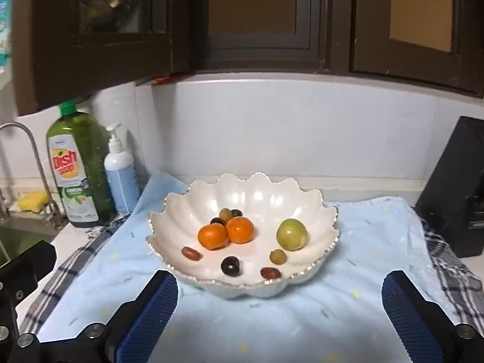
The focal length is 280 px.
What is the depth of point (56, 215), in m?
0.473
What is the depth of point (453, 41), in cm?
48.0
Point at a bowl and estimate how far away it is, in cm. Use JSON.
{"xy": [267, 202], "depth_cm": 51.4}
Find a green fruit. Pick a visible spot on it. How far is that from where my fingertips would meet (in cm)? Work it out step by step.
Where the fingertips would meet: pixel (282, 269), depth ≈ 12.9 cm
Green fruit: pixel (292, 235), depth ≈ 41.2 cm
Forward = object depth - fingertip depth = 41.2 - 12.9 = 28.3 cm
Right of the fingertips ≈ 1.7 cm
Down from the fingertips ≈ 2.8 cm
Distance = √(forward² + right² + down²) = √(28.3² + 1.7² + 2.8²) = 28.5 cm
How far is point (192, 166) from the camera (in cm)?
53.9
